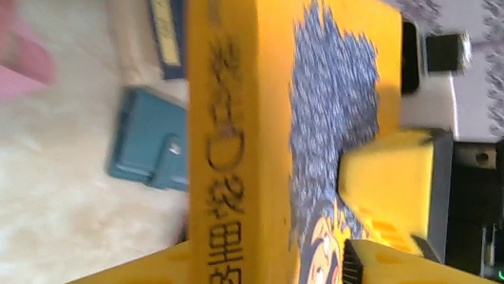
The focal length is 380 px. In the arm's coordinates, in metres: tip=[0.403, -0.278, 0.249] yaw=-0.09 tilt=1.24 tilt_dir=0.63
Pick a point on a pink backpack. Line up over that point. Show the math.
Pink backpack: at (19, 66)
Going straight down, the gripper lands: left of the picture
Error right in the picture ≈ 0.050 m
Error up in the picture ≈ 0.103 m
Picture right, in the arm's axes = (cos(yaw), sin(yaw)) = (cos(-0.09), sin(-0.09)) = (0.996, -0.090)
Picture up, in the arm's axes = (-sin(yaw), cos(yaw)) = (0.090, 0.996)
Move = error right × picture right + error up × picture up = 0.050 × (0.996, -0.090) + 0.103 × (0.090, 0.996) = (0.059, 0.098) m
Target = tip + move = (0.403, -0.278) + (0.059, 0.098) = (0.462, -0.180) m
Distance to move = √(0.059² + 0.098²) = 0.114 m
Lined up already (within 0.02 m)? 0.114 ≥ 0.02, so no
